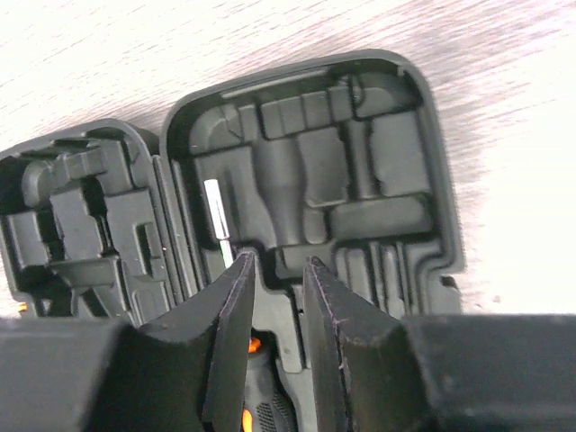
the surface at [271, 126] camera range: 0.20 m.
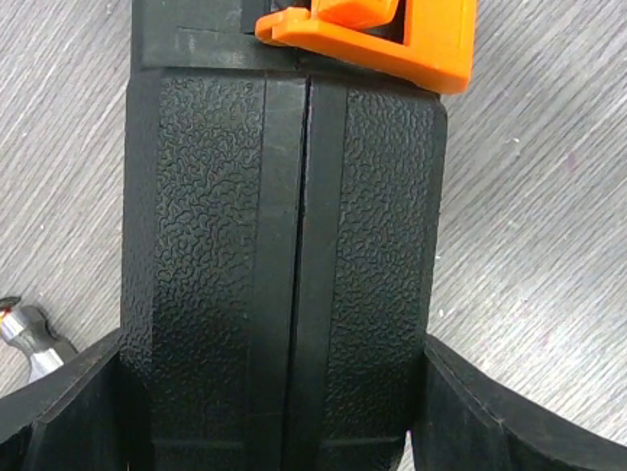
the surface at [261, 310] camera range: 0.11 m.
